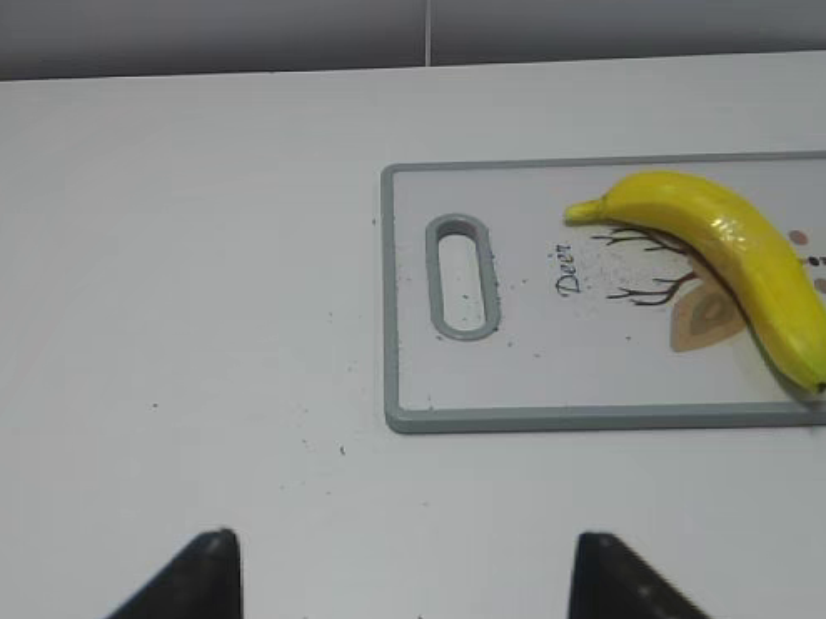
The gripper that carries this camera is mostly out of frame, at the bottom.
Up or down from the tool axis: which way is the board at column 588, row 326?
Move the gripper down.

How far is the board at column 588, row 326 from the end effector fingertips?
The gap is 36.0 cm.

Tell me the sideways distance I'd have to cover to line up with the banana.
19.4 cm right or so.

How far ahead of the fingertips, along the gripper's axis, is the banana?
Approx. 34.1 cm.

